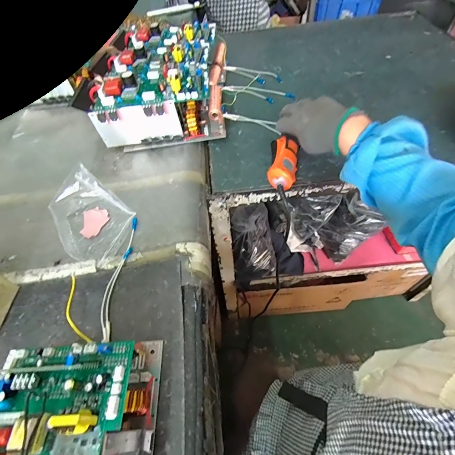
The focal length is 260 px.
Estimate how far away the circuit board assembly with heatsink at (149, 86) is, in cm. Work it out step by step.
Edges: (74, 96), (222, 96)
Real span ≈ 36.5 cm
Apparent span = 222 - 74 = 148 px
Depth = focal length × real span / apparent span = 260 × 36.5 / 148 = 64.1 cm
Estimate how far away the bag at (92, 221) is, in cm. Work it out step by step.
Edges: (58, 192), (120, 249)
Real span ≈ 14.0 cm
Apparent span = √((120 - 58)² + (249 - 192)²) = 84 px
Depth = focal length × real span / apparent span = 260 × 14.0 / 84 = 43.3 cm
